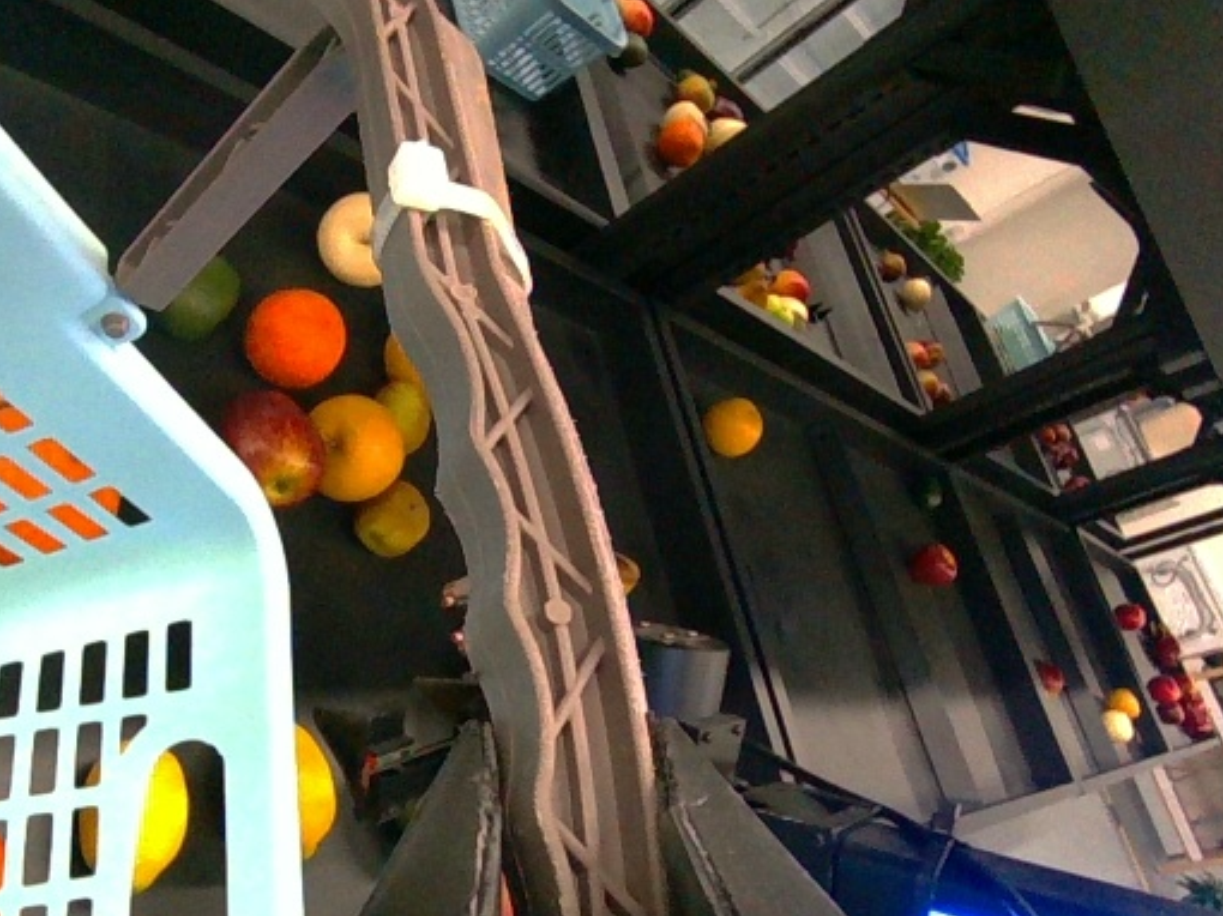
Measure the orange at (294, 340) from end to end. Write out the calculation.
Real size ≈ 7.5 cm
Edges: (294, 288), (294, 387)
Size in pixels = 387 - 288 = 99 px
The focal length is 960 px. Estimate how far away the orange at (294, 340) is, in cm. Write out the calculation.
Depth = focal length × real size / size in pixels = 960 × 7.5 / 99 = 72.7 cm
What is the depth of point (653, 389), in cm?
111.2
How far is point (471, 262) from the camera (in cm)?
12.6
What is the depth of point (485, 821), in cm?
7.8
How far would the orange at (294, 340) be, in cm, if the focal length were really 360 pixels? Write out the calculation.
Depth = focal length × real size / size in pixels = 360 × 7.5 / 99 = 27.3 cm
